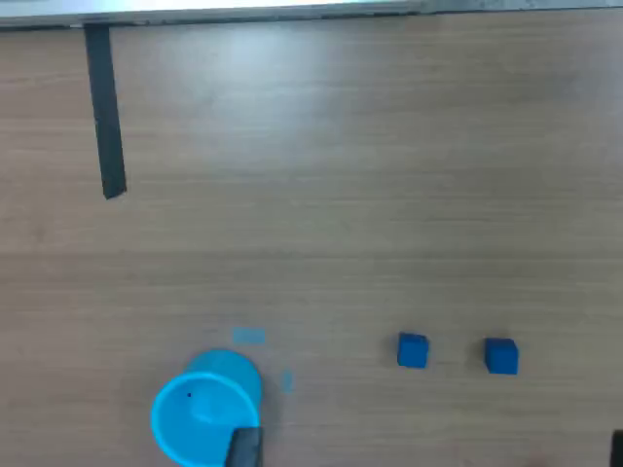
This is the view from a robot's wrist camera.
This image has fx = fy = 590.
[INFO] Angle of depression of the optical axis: 77 deg
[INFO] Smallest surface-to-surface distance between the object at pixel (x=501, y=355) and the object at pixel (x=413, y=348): 5.6 centimeters
